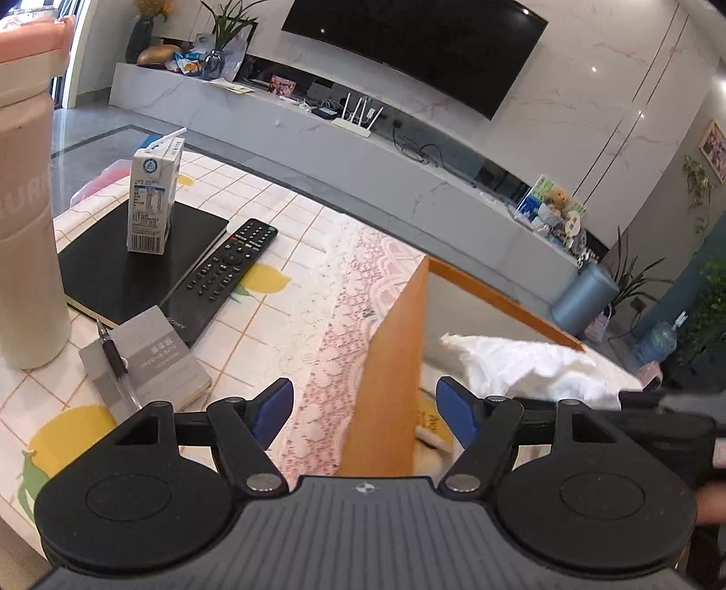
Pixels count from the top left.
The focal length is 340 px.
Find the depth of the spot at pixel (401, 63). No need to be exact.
Roughly 1.4 m.
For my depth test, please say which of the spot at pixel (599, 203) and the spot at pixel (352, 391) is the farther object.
It would be the spot at pixel (599, 203).
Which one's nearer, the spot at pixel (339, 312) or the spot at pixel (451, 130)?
Looks like the spot at pixel (339, 312).
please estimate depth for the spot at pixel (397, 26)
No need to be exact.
About 1.3 m from the camera.
